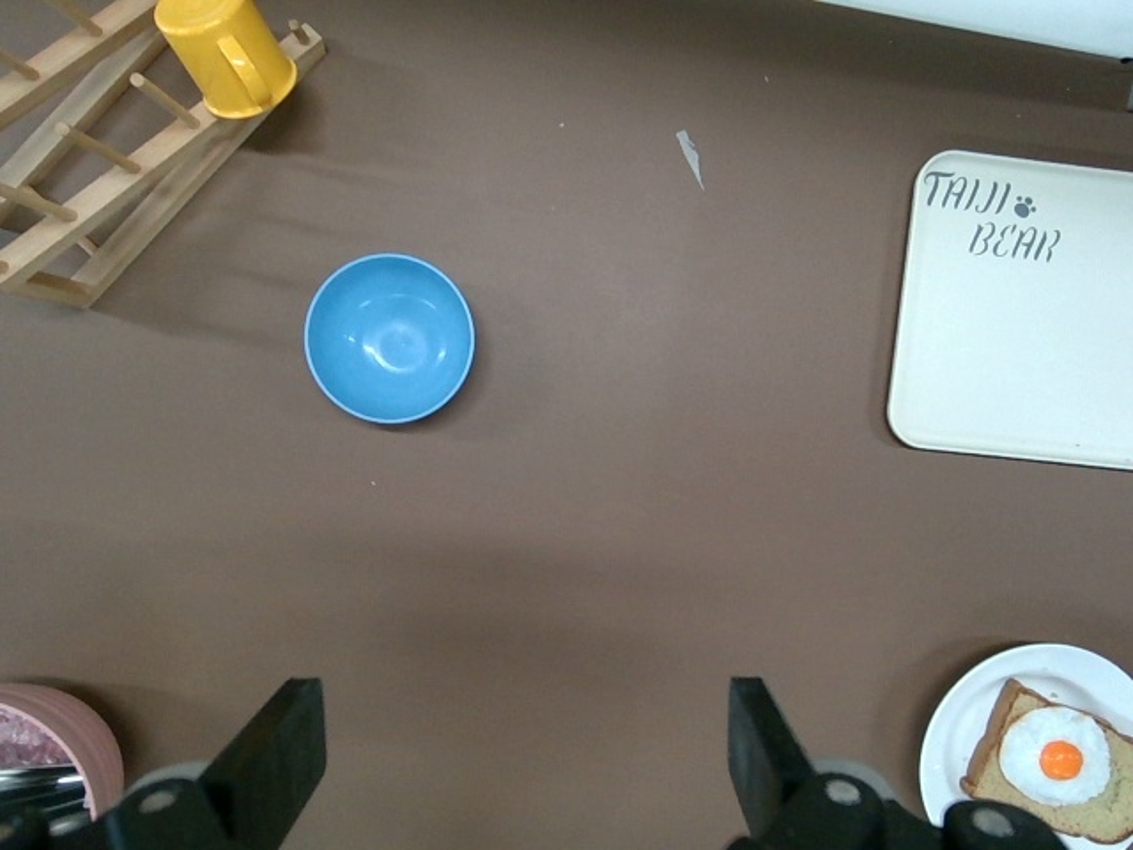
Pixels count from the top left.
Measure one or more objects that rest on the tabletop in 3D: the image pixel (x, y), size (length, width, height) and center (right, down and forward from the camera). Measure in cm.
blue bowl: [390, 337]; [13.2, 13.0, 4.3]; [-14.4, -7.0, 57.5] cm

